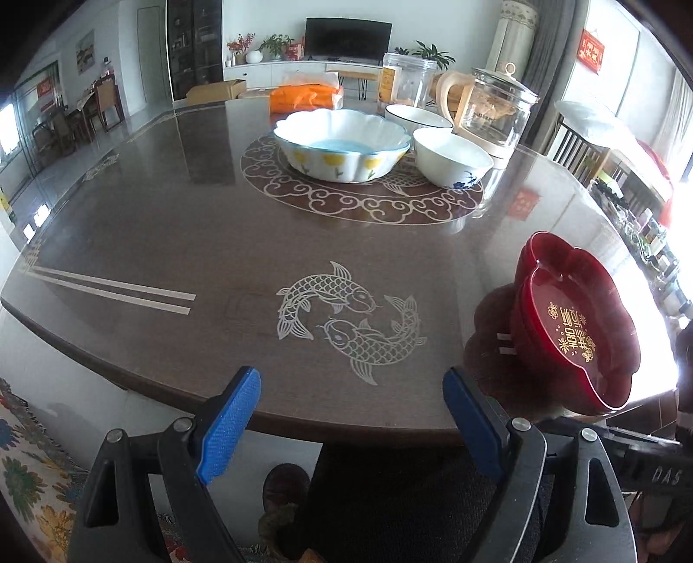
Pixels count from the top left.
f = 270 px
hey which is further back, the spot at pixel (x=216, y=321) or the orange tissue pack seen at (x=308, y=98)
the orange tissue pack seen at (x=308, y=98)
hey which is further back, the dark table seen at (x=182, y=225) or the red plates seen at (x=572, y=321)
the dark table
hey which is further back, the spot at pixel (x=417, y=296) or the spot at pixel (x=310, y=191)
the spot at pixel (x=310, y=191)
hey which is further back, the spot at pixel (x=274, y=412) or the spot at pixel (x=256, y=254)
the spot at pixel (x=256, y=254)
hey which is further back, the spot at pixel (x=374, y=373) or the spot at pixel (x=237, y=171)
the spot at pixel (x=237, y=171)
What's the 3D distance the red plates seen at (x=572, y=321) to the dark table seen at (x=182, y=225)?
41.1 cm
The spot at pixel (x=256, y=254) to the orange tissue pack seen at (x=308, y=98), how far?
41.1 cm
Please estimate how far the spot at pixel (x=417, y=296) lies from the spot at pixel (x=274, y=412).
14.0 cm
